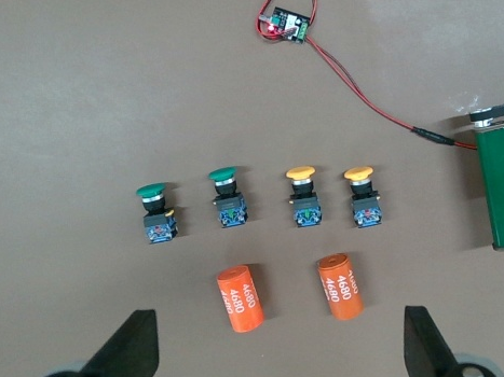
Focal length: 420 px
> Quick question, how long is the orange cylinder at <235, 283> (centimetres)?
My estimate is 8.8 cm.
> Grasp planning: width of the orange cylinder at <235, 283> (centimetres)?
4.5 cm
> Could you estimate how far the yellow-capped button at <298, 173> is from the camera (centimetres)?
Looks like 55.4 cm.
